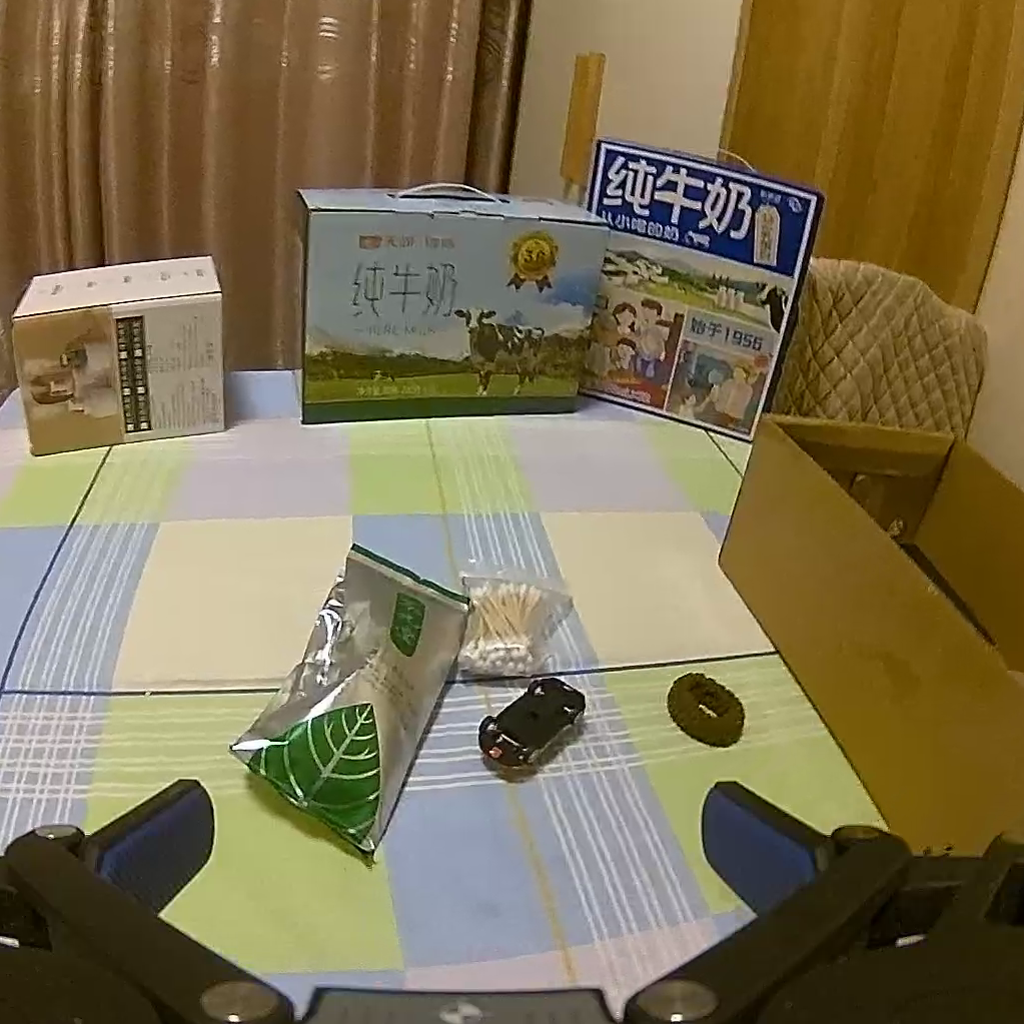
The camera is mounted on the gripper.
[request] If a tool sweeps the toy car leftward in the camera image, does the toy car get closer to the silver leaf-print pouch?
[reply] yes
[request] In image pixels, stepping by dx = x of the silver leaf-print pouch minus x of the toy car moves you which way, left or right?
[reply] left
